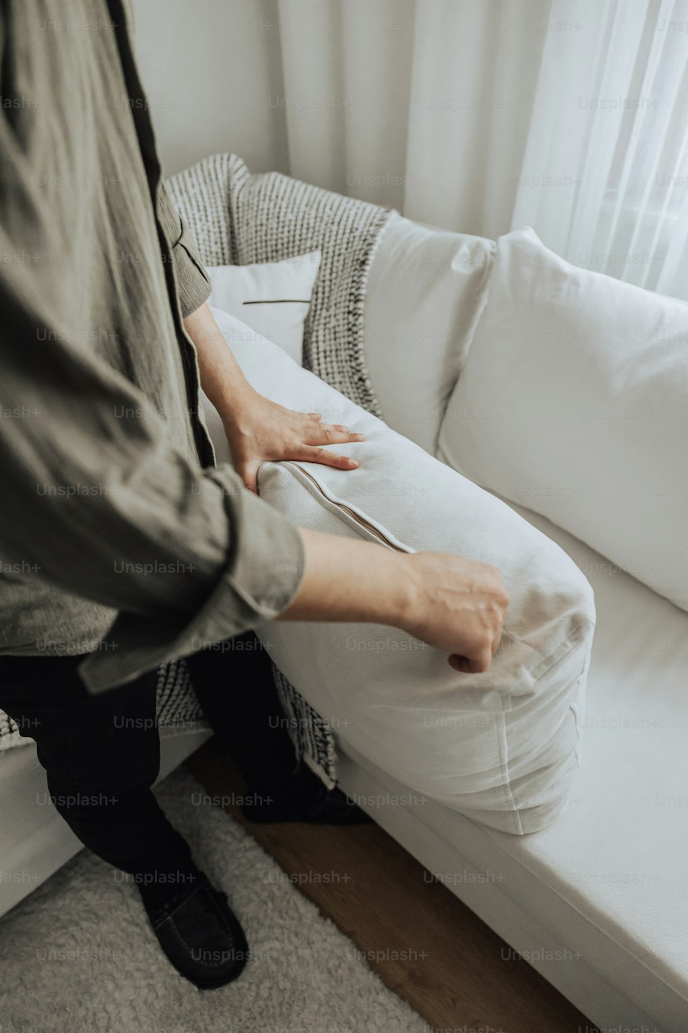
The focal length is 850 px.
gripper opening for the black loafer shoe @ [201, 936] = 11.7 centimetres
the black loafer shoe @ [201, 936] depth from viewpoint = 125.6 centimetres
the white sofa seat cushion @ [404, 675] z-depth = 89.2 centimetres
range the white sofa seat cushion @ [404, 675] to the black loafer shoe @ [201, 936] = 64.3 centimetres
